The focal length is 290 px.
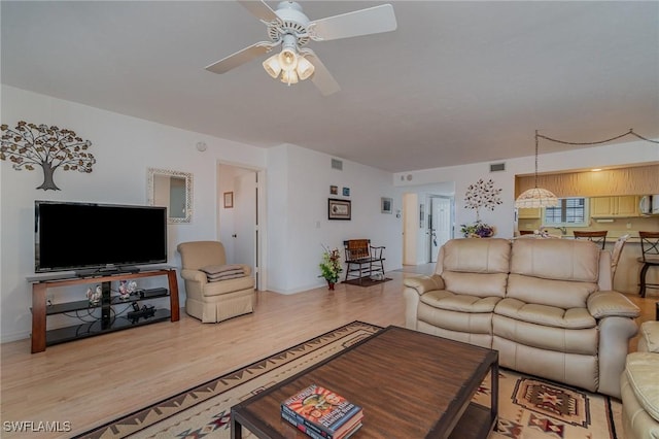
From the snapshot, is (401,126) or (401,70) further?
(401,126)

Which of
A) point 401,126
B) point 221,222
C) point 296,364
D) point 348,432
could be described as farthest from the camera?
point 221,222

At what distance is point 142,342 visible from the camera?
2.88 meters

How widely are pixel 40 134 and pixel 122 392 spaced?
2.83 metres

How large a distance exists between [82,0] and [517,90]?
11.7 ft

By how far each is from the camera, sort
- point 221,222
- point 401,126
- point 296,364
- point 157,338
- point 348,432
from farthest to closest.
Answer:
point 221,222 > point 401,126 > point 157,338 > point 296,364 > point 348,432

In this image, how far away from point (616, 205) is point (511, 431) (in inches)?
253

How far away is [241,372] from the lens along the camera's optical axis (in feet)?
7.55

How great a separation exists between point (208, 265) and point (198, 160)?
5.20 feet

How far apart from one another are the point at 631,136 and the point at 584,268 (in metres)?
3.36

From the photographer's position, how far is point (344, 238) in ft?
19.9

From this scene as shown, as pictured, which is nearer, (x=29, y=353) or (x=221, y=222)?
(x=29, y=353)

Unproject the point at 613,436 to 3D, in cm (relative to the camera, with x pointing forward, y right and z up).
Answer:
(161, 158, -121)

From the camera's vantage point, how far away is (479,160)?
5.99 m

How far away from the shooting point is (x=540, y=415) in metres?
1.79

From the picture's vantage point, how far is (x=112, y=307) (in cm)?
357

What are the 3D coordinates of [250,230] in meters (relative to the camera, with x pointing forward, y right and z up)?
(5.42, -1.48, -0.20)

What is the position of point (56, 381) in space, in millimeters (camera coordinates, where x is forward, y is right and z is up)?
(2178, -2057, -1220)

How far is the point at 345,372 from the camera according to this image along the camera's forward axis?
4.93ft

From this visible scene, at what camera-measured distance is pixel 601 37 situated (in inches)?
81.4

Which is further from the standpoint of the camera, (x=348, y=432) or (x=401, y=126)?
(x=401, y=126)

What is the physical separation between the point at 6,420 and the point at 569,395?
11.9 ft

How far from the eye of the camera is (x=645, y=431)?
1.16m
